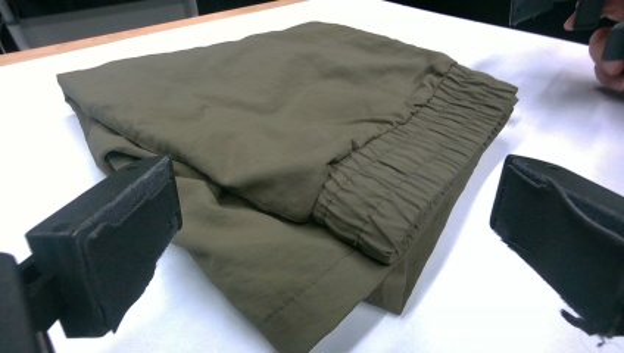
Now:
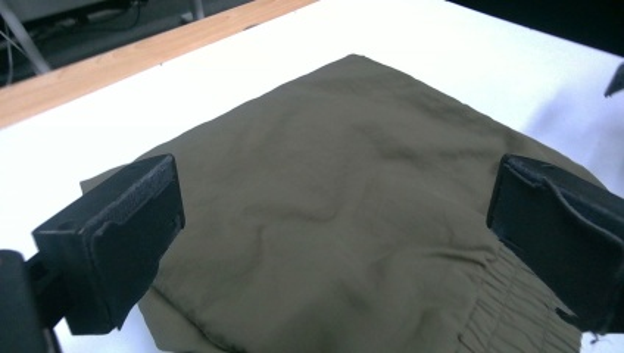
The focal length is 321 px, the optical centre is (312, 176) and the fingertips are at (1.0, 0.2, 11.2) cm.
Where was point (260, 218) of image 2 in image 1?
[206, 101]
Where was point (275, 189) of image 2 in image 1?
[225, 89]
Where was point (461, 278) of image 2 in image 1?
[369, 127]
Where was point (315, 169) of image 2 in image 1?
[262, 80]
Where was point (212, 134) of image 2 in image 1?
[177, 56]
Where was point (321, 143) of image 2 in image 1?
[270, 65]
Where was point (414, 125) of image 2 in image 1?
[351, 55]
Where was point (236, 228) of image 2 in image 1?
[183, 102]
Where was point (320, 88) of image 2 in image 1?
[276, 39]
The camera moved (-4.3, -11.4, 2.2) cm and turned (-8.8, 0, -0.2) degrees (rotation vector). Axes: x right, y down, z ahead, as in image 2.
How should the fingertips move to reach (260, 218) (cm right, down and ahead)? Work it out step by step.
Same point in image 1: (206, 101)
Lens distortion: small
With the camera's turn undone = (206, 101) rotated by (8.8, 0, 0.2) degrees = (201, 46)
Shift in y = 46 - 218 = -172 px
Pixels from centre = 46 - 176 = -130 px
Depth = (focal length × move down - pixels from centre × move ahead) / shift = (321 × (-11.4) - (-130) × 2.2) / (-172) = (-3659.4 - (-286)) / (-172) = -3373.4 / (-172) = 19.6 cm
Right of the camera = (x - centre x) × depth / focal length = (260 - 312) × 19.6 / 321 = -3.2 cm
Down from the camera = (y - centre y) × depth / focal length = (218 - 176) × 19.6 / 321 = 2.6 cm
From the fingertips = (right, down, depth) - fingertips = (-3.2, 2.6, 19.6) - (1.0, 0.2, 11.2) = (-4.2, 2.4, 8.4) cm
Between the fingers? no
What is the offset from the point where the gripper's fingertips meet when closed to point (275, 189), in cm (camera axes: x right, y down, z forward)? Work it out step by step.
Same point in image 1: (225, 89)
Lens distortion: small
With the camera's turn undone = (225, 89) rotated by (8.8, 0, 0.2) degrees = (221, 33)
Shift in y = 33 - 189 = -156 px
Pixels from centre = 33 - 176 = -143 px
Depth = (focal length × move down - pixels from centre × move ahead) / shift = (321 × (-11.4) - (-143) × 2.2) / (-156) = (-3659.4 - (-314.6)) / (-156) = -3344.8 / (-156) = 21.4 cm
Right of the camera = (x - centre x) × depth / focal length = (275 - 312) × 21.4 / 321 = -2.5 cm
Down from the camera = (y - centre y) × depth / focal length = (189 - 176) × 21.4 / 321 = 0.9 cm
From the fingertips = (right, down, depth) - fingertips = (-2.5, 0.9, 21.4) - (1.0, 0.2, 11.2) = (-3.5, 0.7, 10.2) cm
Between the fingers? no
